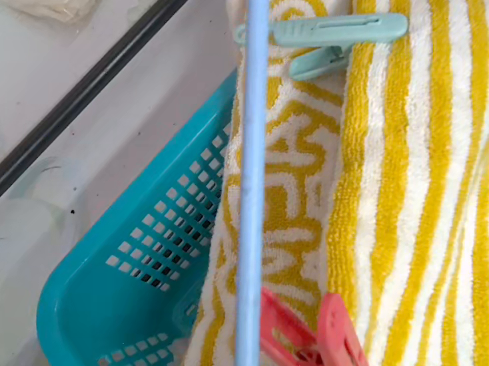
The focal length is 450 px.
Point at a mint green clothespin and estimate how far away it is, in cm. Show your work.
Position in the image: (334, 33)
Opposite edges: (337, 15), (342, 68)
Size in pixels = sqrt((342 - 337)**2 + (68 - 15)**2) = 53 px
Physical size ~ 2.7 cm
Depth = focal length * physical size / size in pixels = 450 * 2.7 / 53 = 22.9 cm
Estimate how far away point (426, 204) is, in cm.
17.2
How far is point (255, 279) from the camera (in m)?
0.076
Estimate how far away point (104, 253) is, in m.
0.267
